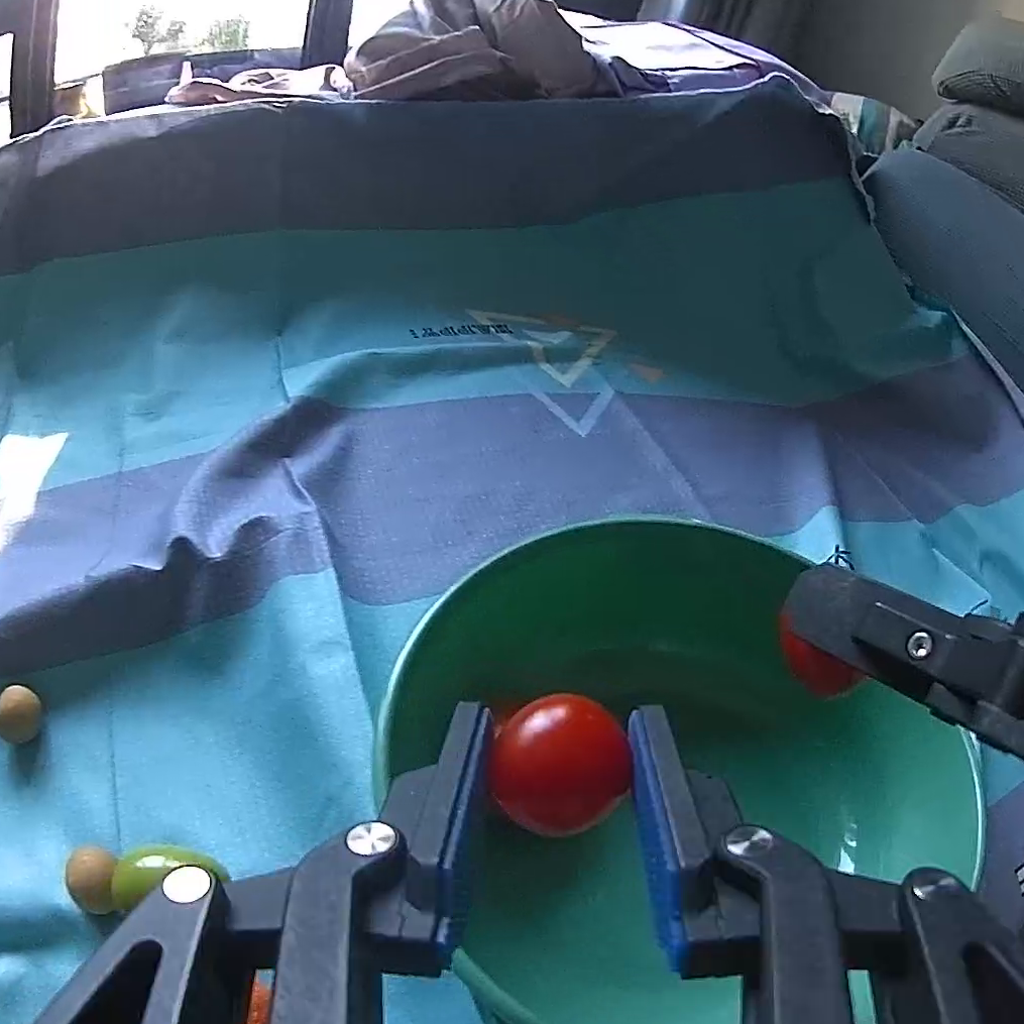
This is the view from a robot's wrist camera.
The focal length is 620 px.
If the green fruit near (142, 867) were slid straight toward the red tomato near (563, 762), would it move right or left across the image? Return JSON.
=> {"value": "right"}
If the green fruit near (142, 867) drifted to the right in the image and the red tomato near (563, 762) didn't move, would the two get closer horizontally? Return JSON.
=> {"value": "yes"}
